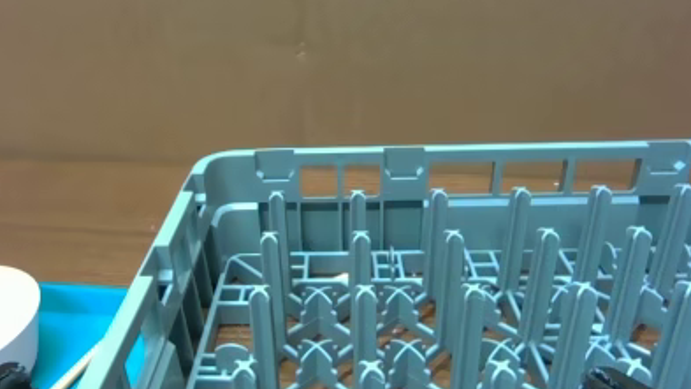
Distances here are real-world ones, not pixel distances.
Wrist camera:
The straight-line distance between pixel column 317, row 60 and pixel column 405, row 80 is 92 millimetres.
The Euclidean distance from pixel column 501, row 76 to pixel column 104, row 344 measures 460 millimetres.
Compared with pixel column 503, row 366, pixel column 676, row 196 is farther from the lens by 176 millimetres.
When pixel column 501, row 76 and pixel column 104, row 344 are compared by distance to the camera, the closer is pixel column 104, row 344.
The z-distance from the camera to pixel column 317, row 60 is 589 millimetres.
